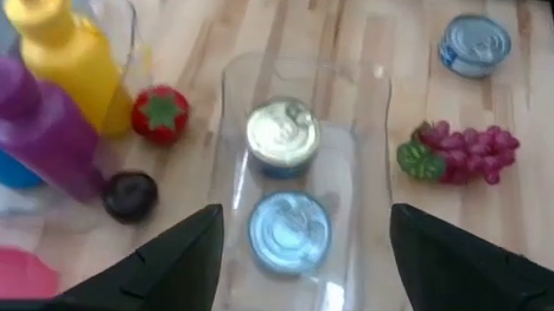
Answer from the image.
> Would the hand remain short of the red tomato located at column 161, row 107 following a 17 centimetres forward move along its axis?
(A) No
(B) Yes
(B) Yes
> What forward advance puts the fingertips level with the blue-labelled can located at column 284, row 131?
(A) 30.9 centimetres
(B) 59.9 centimetres
(A) 30.9 centimetres
> How far laterally do the gripper fingers have to travel to be aligned with the yellow bottle?
(A) 20.2 centimetres right
(B) 20.2 centimetres left
(B) 20.2 centimetres left
> How much do the fingers need to go left or right to get in line with the blue-labelled can located at column 284, row 131?
0.1 centimetres left.
> What's the lateral misalignment of the red tomato located at column 161, row 107 relative to the jaws?
(A) 13.6 centimetres right
(B) 13.6 centimetres left
(B) 13.6 centimetres left
> How far ahead of the fingertips is the yellow bottle, measured along the gripper's pointing direction?
(A) 12.5 centimetres
(B) 26.1 centimetres
(B) 26.1 centimetres
